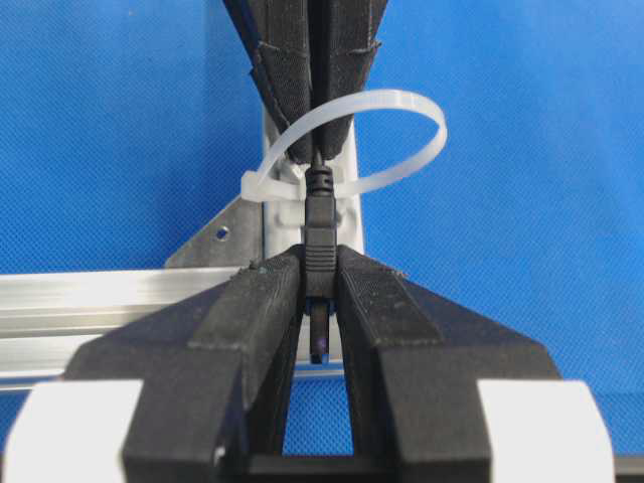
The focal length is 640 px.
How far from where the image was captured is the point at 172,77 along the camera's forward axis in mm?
240

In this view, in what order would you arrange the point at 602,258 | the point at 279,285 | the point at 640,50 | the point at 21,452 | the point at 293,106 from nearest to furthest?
the point at 21,452, the point at 279,285, the point at 293,106, the point at 602,258, the point at 640,50

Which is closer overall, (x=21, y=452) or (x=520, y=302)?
(x=21, y=452)

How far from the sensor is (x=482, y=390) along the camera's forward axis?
0.068 meters

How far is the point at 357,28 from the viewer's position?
14.3 cm

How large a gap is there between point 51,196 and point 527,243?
0.542 ft

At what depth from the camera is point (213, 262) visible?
0.190m

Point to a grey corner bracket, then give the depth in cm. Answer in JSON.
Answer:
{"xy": [216, 236], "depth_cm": 19.4}

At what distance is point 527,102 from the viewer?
9.62 inches

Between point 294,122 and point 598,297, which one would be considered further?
point 598,297

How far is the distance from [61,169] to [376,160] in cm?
11.1

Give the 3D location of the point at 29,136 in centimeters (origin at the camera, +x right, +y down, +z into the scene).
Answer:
(-10.0, -3.6, 22.8)

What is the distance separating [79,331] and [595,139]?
0.631ft

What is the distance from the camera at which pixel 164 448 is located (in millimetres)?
61

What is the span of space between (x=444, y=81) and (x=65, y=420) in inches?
8.33

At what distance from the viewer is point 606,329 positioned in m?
0.212

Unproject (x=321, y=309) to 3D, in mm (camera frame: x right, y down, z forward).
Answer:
(2, 17, 150)

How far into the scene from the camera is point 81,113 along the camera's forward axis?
0.232 metres
